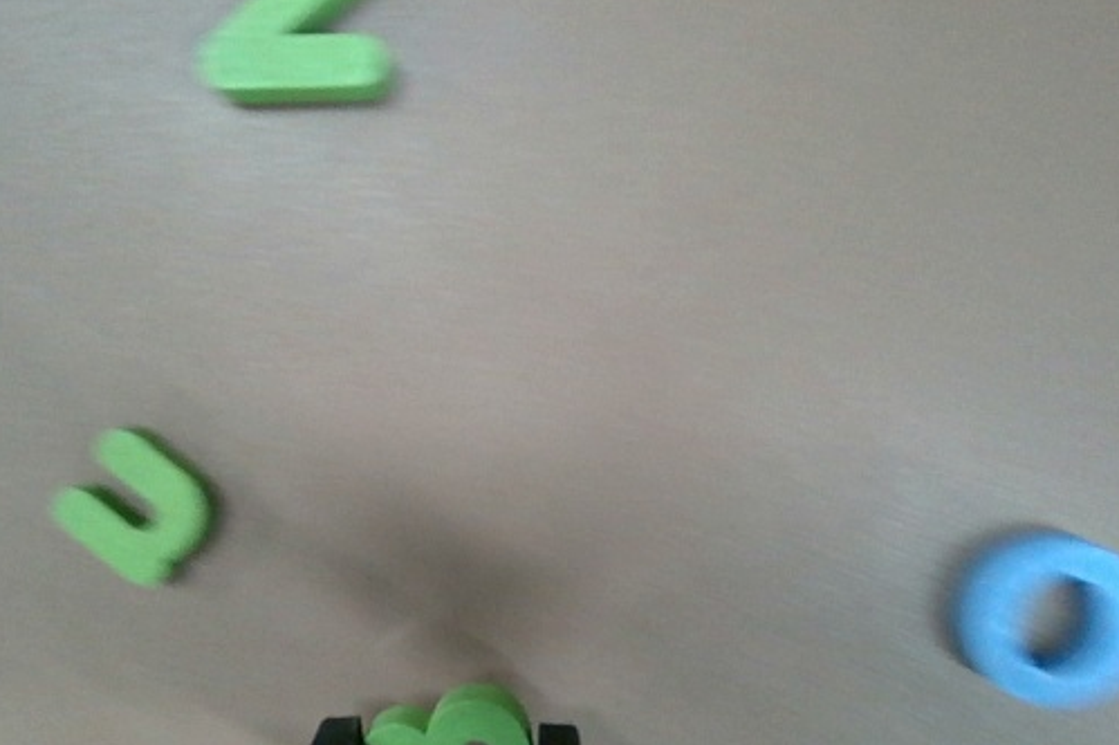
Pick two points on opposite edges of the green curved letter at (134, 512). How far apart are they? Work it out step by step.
True size ~ 2.4 cm
Opposite edges: (99, 557), (178, 458)
Apparent size = sqrt((178 - 99)**2 + (557 - 458)**2) = 127 px
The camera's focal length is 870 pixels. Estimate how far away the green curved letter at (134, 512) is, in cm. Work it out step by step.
Depth = focal length * true size / apparent size = 870 * 2.4 / 127 = 16.4 cm
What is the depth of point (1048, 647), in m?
0.168
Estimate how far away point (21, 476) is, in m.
0.166
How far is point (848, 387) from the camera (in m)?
0.162
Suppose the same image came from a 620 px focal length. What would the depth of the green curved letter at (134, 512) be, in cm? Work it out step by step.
Depth = focal length * true size / apparent size = 620 * 2.4 / 127 = 11.7 cm
